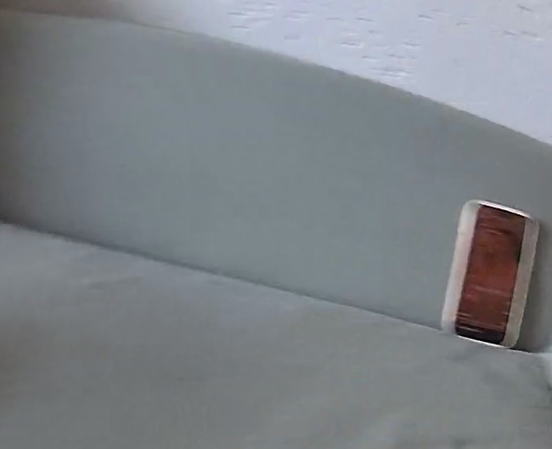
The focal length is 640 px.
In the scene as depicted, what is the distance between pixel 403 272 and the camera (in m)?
0.70

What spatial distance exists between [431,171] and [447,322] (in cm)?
17.5

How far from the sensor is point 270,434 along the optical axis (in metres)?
0.40

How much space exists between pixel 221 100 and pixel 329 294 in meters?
0.26

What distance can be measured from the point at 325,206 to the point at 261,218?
0.07 metres

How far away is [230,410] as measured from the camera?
16.43 inches

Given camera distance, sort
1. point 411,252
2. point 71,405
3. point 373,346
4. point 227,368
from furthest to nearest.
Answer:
point 411,252, point 373,346, point 227,368, point 71,405

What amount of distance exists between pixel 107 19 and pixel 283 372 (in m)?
0.59

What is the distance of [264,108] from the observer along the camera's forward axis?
2.396 ft

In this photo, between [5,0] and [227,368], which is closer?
[227,368]

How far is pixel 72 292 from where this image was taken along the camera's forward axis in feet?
1.73

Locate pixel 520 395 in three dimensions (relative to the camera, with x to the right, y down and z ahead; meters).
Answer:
(0.233, 0.156, 0.550)

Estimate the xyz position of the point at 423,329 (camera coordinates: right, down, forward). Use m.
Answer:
(0.156, 0.109, 0.648)

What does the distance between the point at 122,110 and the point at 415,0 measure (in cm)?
39.8

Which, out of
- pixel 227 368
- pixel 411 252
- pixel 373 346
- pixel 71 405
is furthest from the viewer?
pixel 411 252

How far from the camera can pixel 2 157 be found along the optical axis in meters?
0.74

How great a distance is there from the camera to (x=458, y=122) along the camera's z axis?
0.72m

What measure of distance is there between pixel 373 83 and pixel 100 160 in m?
0.33

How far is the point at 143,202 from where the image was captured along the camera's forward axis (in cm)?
72.6

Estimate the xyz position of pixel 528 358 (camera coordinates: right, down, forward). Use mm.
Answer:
(280, 141, 647)

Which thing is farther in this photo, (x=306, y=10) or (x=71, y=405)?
(x=306, y=10)

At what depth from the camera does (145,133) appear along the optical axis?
2.406 feet

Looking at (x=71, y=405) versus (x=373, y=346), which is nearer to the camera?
(x=71, y=405)
